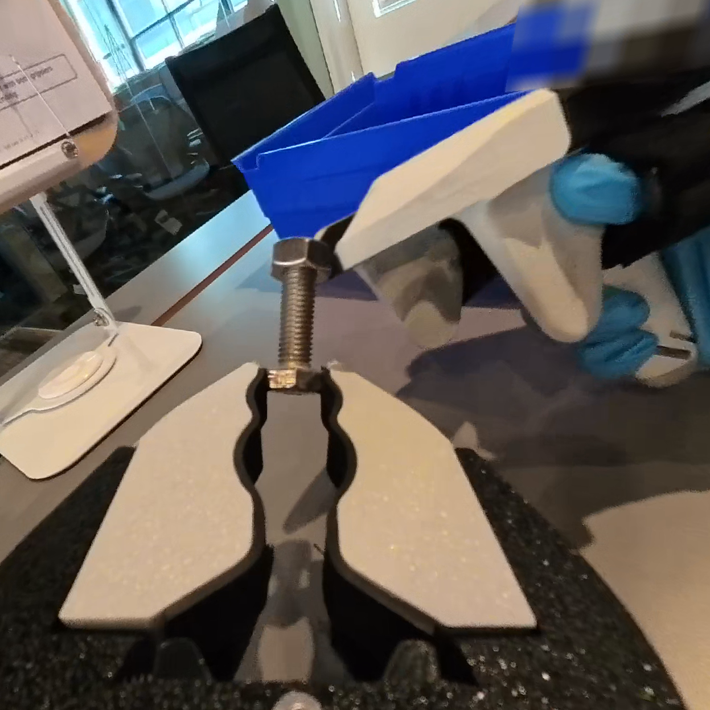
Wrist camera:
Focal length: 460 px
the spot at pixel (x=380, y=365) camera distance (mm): 281
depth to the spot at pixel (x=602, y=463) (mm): 190
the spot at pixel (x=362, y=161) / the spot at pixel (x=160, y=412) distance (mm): 219
